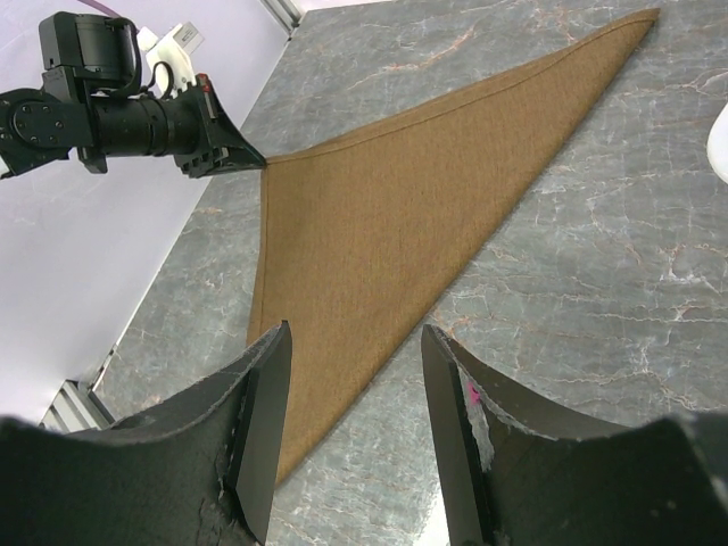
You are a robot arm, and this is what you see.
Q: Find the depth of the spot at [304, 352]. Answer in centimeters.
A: 47.7 cm
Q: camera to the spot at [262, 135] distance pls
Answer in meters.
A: 0.675 m
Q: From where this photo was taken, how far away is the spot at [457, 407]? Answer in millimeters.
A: 97 mm
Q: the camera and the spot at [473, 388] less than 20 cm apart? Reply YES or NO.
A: YES
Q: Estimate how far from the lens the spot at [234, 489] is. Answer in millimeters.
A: 83 mm
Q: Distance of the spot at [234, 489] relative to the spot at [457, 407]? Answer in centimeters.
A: 4.8 cm
